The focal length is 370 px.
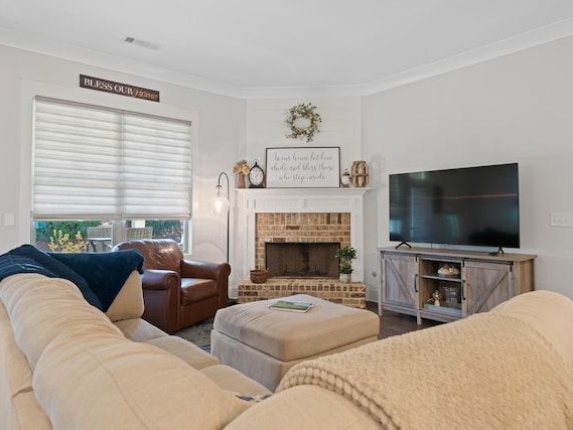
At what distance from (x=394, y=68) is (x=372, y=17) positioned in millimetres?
1274

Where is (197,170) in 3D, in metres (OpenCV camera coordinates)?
(-1.15, -0.58, 4.87)

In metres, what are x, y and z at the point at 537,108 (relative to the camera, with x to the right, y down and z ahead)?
(2.42, -1.03, 3.53)

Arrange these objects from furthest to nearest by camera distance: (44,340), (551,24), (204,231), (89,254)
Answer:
(204,231) > (551,24) > (89,254) > (44,340)

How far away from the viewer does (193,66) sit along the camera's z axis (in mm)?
4464

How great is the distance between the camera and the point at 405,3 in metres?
3.08

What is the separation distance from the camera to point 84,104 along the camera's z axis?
4.04 m

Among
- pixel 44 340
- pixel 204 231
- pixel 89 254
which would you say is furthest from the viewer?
pixel 204 231

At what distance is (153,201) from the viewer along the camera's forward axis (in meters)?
4.55

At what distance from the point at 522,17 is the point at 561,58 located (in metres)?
0.56

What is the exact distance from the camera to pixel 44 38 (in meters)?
3.74

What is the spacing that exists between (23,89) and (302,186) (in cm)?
319

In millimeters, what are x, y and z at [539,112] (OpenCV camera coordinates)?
(2436, -990, 3517)

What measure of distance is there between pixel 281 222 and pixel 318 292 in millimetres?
1091

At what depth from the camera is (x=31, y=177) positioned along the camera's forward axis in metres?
3.74

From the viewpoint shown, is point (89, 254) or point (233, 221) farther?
point (233, 221)

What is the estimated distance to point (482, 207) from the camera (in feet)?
11.8

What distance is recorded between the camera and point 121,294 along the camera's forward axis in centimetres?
231

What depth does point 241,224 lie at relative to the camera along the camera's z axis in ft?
16.8

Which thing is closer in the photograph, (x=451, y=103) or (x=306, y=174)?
(x=451, y=103)

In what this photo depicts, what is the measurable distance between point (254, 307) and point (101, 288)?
96 centimetres

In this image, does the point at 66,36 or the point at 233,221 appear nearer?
the point at 66,36

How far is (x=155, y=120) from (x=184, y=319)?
244 centimetres
